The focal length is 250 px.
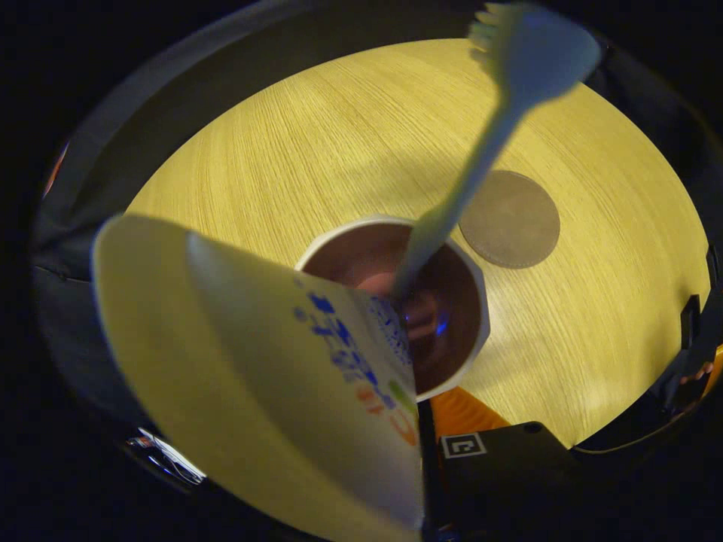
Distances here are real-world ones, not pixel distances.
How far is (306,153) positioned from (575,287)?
1.620 ft

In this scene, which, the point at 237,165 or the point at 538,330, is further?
the point at 237,165

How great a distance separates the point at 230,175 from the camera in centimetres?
37.7

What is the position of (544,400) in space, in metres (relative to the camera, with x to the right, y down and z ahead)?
(0.277, 0.236, 0.241)

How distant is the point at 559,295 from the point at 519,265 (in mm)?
88

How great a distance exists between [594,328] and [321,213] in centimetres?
48.9

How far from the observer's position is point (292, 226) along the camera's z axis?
33.8 centimetres

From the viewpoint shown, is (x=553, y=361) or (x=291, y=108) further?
(x=291, y=108)

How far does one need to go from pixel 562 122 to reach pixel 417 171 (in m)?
0.499

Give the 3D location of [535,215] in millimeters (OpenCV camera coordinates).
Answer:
(260, -100, 288)

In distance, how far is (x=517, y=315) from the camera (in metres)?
0.273

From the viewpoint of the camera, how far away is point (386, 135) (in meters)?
0.337

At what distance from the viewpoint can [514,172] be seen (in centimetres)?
30.2

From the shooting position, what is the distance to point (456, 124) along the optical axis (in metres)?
0.325

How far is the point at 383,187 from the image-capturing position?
1.054 feet

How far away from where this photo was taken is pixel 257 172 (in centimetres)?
36.4

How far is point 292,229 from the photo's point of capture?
1.109 ft

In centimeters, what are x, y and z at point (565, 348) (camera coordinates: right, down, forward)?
(31.0, 13.9, 25.3)

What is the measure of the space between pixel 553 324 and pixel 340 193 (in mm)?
380

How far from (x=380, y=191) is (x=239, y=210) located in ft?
0.786
